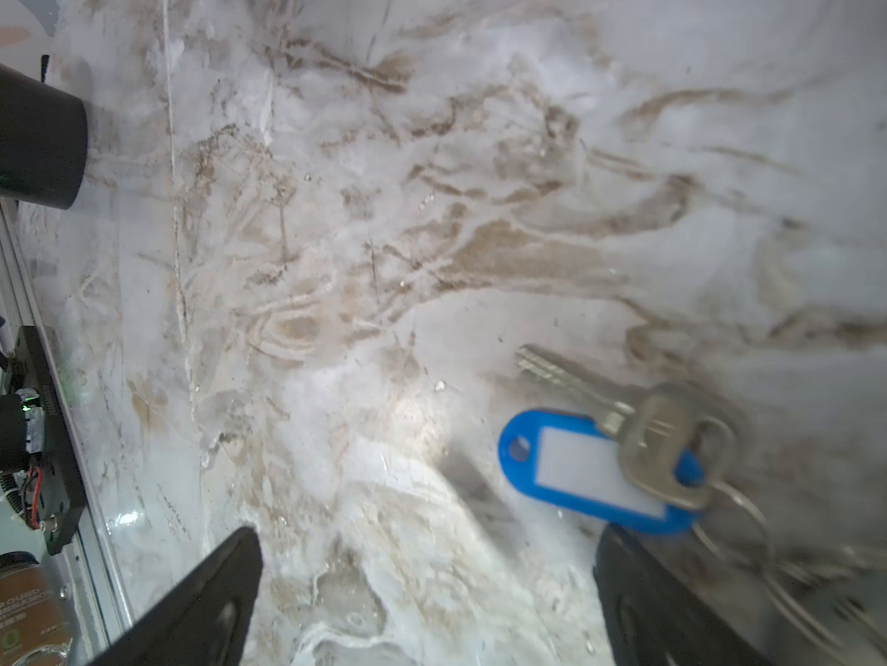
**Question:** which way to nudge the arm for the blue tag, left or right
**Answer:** Pretty sure it's right.

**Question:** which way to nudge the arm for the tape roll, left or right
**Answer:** Pretty sure it's left.

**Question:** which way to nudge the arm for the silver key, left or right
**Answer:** Pretty sure it's right.

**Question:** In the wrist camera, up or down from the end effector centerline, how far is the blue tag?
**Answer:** Shift 0.012 meters up to line up.

